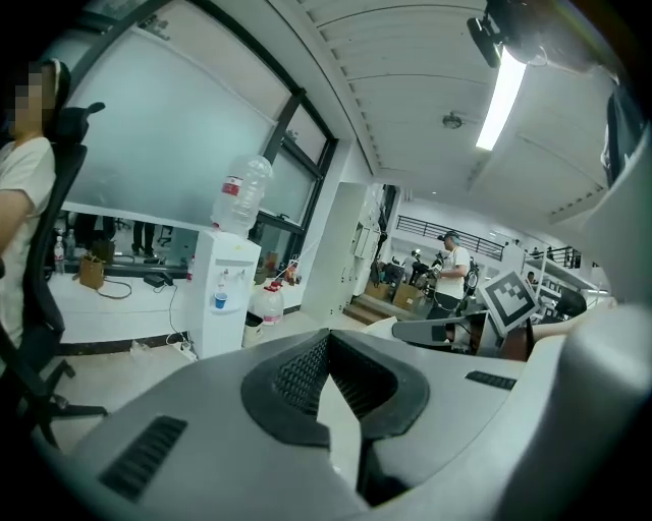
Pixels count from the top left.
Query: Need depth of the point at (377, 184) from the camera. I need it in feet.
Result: It's about 11.5 feet away.
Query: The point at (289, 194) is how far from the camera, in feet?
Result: 5.9 feet from the camera.
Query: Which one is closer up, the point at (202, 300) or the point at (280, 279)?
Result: Should be the point at (202, 300).
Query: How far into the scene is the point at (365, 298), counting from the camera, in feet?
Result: That's 9.4 feet.
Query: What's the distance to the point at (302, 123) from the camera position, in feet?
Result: About 5.2 feet from the camera.
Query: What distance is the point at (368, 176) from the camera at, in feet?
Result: Around 9.4 feet.
